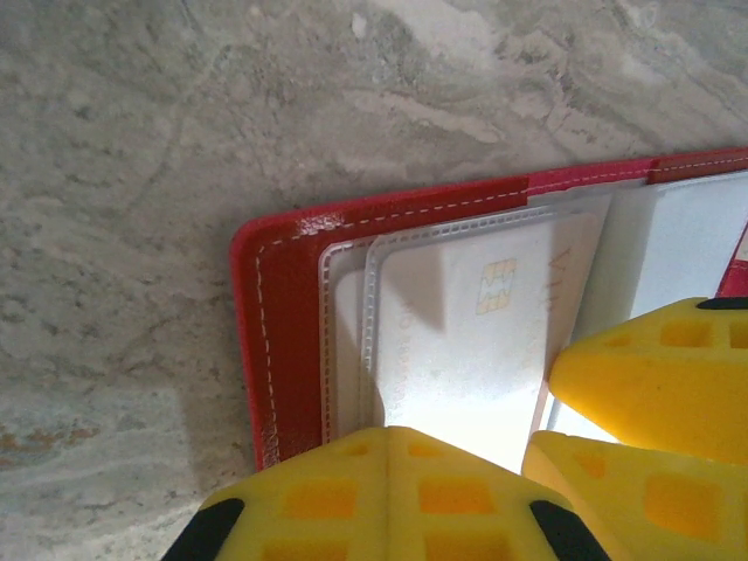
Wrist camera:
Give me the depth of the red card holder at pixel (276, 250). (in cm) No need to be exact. 7 cm.
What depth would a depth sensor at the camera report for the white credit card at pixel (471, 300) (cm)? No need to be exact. 9 cm.
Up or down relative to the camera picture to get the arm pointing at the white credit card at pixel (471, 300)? Up.
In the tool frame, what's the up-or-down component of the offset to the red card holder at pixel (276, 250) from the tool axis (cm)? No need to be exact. 5 cm up.
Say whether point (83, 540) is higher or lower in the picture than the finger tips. Lower.
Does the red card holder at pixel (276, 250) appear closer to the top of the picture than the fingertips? Yes.
